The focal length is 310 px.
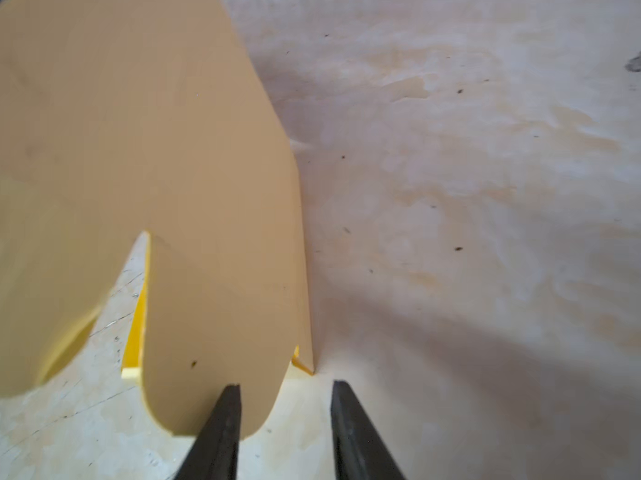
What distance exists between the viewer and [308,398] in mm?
177

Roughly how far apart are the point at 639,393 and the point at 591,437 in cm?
2.8

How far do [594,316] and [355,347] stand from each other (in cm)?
11.5

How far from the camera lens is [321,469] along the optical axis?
0.525 ft

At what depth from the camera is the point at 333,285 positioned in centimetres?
20.6

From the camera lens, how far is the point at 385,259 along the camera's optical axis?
0.207 meters

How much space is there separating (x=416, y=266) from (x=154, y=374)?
0.525ft

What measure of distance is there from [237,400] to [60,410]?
21.4 centimetres

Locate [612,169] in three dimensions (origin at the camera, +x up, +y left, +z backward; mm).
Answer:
(39, -167, -201)

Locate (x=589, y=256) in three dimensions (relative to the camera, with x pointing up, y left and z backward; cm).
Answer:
(-0.8, -13.8, -18.2)

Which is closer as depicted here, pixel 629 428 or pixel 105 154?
pixel 105 154

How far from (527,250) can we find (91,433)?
0.292 metres

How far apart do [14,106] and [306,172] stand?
216 mm

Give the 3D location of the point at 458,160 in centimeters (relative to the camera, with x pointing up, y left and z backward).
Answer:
(5.2, -9.4, -22.9)

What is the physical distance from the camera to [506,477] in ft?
0.482

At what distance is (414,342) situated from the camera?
180 millimetres

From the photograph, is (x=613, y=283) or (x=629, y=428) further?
(x=613, y=283)

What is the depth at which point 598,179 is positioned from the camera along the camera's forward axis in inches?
7.89

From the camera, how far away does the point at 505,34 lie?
28.0 centimetres

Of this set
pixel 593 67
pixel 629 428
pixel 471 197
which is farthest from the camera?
pixel 593 67

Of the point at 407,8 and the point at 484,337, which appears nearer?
the point at 484,337

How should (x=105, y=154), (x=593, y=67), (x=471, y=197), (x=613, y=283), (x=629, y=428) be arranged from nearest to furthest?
(x=105, y=154) → (x=629, y=428) → (x=613, y=283) → (x=471, y=197) → (x=593, y=67)

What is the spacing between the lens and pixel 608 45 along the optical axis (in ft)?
0.810
